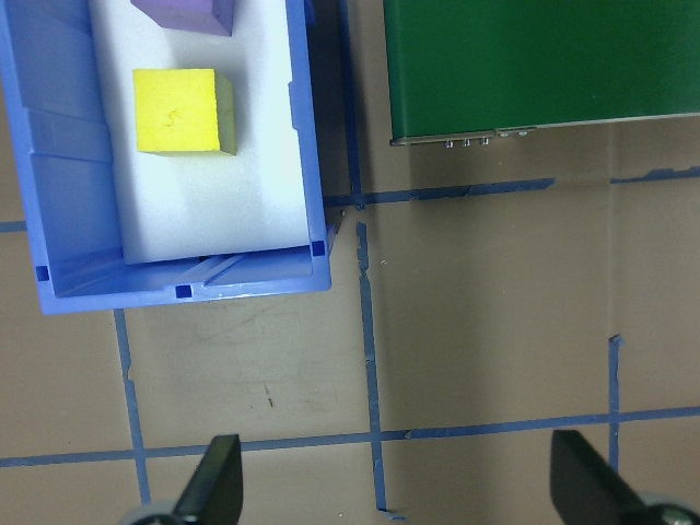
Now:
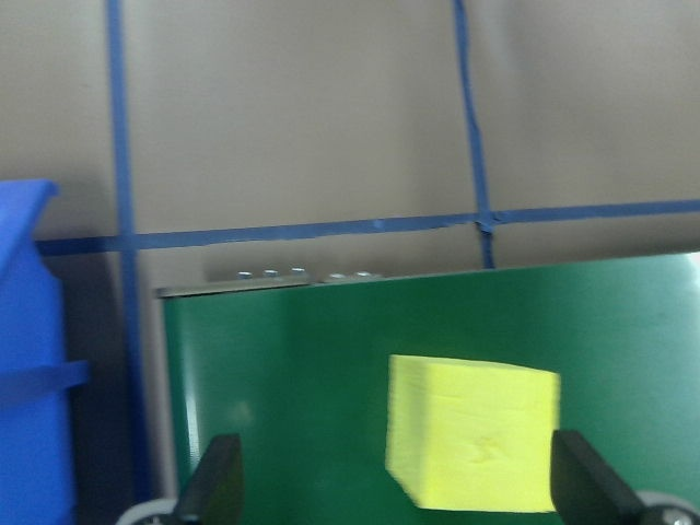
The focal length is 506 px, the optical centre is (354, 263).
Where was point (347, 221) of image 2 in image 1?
out of view
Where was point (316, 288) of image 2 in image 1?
out of view
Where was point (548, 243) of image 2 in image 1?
out of view
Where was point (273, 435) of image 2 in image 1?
[457, 36]
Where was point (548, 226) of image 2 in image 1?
out of view
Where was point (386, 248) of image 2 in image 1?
out of view
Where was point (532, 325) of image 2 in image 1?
out of view
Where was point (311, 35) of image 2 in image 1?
out of view
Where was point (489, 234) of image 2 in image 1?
out of view
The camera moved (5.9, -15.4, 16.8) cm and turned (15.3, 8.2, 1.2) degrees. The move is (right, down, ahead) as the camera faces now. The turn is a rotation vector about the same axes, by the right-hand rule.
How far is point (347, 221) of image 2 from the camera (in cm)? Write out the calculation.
In image 1: out of view, so can't triangulate
Depth by eye ≈ 34.7 cm
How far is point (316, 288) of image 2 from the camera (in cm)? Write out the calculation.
In image 1: out of view, so can't triangulate
Depth by eye ≈ 27.1 cm
